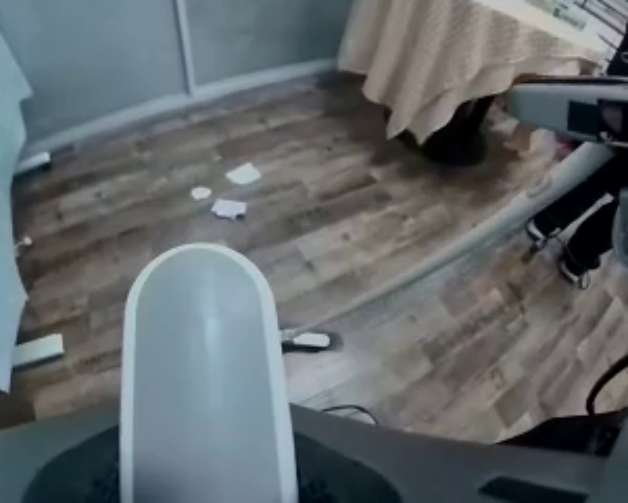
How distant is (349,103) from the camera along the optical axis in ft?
5.465

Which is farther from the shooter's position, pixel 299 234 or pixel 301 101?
pixel 301 101

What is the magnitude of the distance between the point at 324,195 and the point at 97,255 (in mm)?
898

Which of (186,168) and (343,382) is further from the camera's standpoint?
(186,168)

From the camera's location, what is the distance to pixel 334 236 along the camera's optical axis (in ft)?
3.833

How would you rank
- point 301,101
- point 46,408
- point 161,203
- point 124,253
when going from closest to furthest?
1. point 46,408
2. point 124,253
3. point 161,203
4. point 301,101

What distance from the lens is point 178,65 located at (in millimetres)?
1283

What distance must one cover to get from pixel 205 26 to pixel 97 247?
112.0 cm

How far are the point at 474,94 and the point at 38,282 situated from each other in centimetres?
165.0

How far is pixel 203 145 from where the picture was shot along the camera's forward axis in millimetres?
1310

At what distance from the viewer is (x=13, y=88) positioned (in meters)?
0.728

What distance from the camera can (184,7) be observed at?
1067 millimetres

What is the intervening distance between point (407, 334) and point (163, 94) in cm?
151.3

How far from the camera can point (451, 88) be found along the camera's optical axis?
3.314ft

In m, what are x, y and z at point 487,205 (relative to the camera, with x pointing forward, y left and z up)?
(1.420, -0.771, 0.190)

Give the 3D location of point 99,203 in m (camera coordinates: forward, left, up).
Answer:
(1.040, 0.838, 0.194)

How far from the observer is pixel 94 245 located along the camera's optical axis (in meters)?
0.945

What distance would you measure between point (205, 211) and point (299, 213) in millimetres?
352

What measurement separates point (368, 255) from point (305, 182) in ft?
1.269

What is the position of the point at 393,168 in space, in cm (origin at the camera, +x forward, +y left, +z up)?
(142.6, -35.7, 35.9)

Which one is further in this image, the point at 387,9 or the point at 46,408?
the point at 387,9

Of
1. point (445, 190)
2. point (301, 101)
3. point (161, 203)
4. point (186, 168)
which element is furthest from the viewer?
point (301, 101)

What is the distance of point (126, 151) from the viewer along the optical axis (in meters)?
1.216
